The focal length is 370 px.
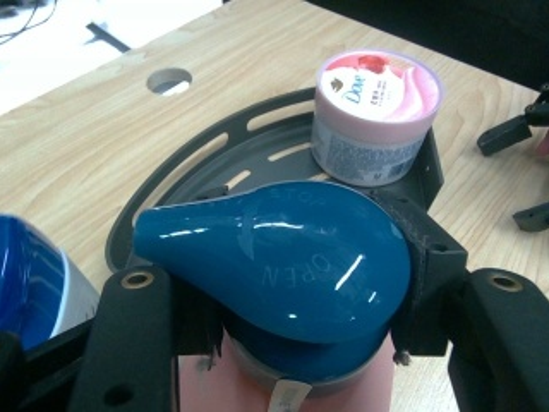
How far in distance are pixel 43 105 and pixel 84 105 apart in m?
0.04

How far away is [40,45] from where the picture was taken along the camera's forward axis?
1.53m

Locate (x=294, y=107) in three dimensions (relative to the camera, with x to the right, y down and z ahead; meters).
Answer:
(0.019, -0.098, 0.370)

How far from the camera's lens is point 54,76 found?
140.2 cm

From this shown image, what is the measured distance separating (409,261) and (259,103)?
26.7 centimetres

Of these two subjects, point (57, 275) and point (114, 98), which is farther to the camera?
point (114, 98)

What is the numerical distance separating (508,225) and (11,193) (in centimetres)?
40.9

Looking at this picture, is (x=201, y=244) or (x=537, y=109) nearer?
(x=201, y=244)

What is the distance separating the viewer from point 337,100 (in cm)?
27.5

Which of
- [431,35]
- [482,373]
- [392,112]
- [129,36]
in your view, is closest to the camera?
[482,373]

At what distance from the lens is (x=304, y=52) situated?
1.461ft

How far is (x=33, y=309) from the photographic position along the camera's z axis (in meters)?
0.09

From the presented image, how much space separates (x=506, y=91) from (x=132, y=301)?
1.513 feet

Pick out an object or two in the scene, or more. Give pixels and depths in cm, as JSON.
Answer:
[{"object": "pink bottle", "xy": [287, 387], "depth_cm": 7.3}, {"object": "blue flip cap", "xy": [278, 265], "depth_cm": 6.8}, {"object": "Dove jar", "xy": [376, 115], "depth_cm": 26.5}]

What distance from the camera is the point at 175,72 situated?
0.42 meters

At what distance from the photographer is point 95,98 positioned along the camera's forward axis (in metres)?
0.39

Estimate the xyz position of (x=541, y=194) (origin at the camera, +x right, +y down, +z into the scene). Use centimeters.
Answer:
(22.6, -0.9, 32.0)

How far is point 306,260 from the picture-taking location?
6.8cm
